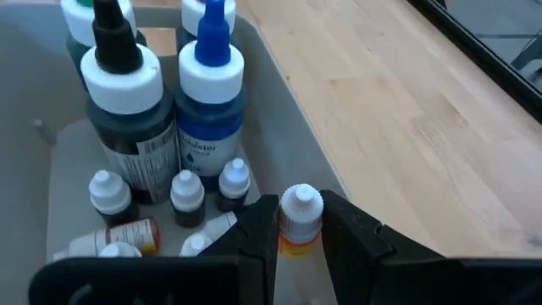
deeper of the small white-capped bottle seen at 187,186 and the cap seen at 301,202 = small white-capped bottle
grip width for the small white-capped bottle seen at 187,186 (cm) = 1.6
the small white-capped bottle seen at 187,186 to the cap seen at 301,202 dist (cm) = 7.0
